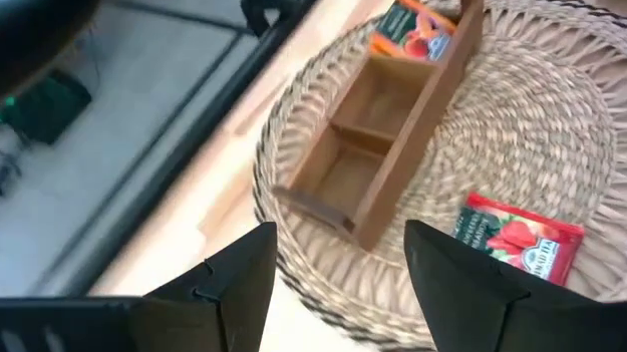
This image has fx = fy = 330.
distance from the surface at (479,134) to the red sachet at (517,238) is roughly 3.7 in
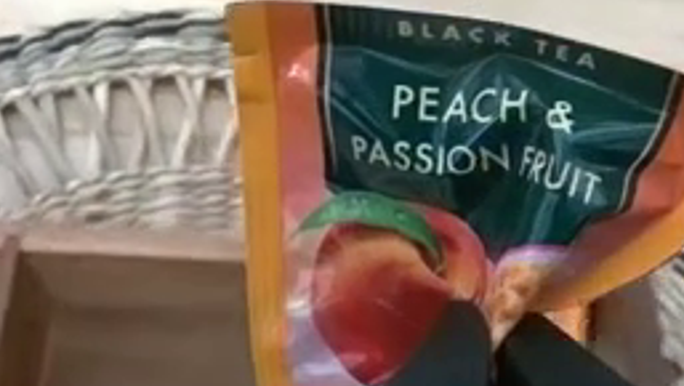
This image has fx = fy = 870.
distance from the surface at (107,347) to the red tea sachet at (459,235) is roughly 6.7 in
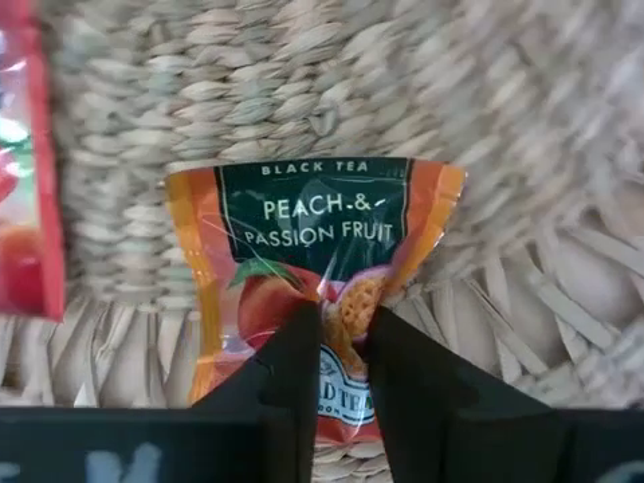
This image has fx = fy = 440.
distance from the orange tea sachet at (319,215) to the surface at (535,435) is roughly 2.4 in
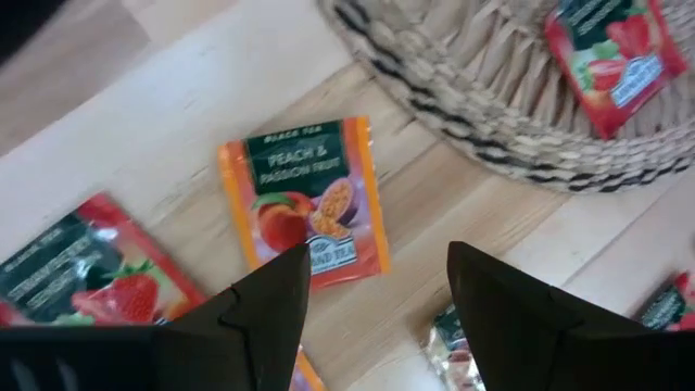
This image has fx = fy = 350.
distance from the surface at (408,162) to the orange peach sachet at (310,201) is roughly 2.0 in
